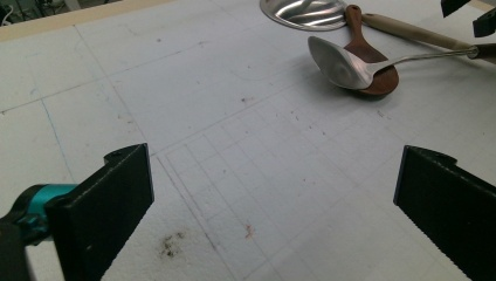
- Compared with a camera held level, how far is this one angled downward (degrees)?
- ~52°.
